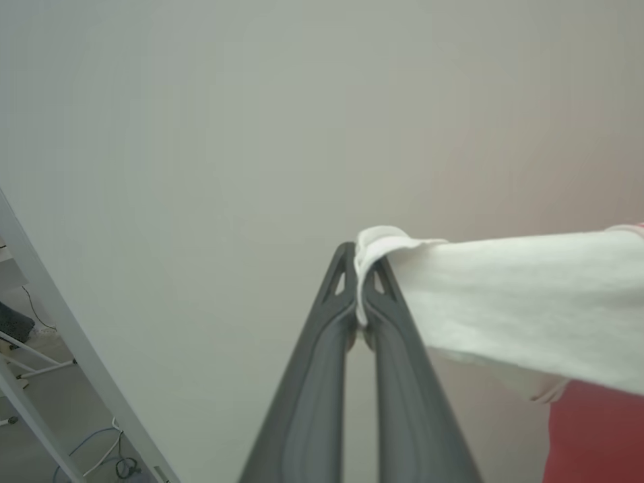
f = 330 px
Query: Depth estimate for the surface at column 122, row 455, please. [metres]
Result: Roughly 1.10 metres from the viewpoint.
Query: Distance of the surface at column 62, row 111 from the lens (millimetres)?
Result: Roughly 285 millimetres.
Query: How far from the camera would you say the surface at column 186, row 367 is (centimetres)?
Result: Roughly 36 centimetres.
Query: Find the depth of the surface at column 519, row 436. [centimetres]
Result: 37 centimetres, roughly.
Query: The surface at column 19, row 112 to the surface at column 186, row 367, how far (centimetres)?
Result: It's about 28 centimetres.
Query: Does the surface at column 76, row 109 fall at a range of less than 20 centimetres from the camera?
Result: no
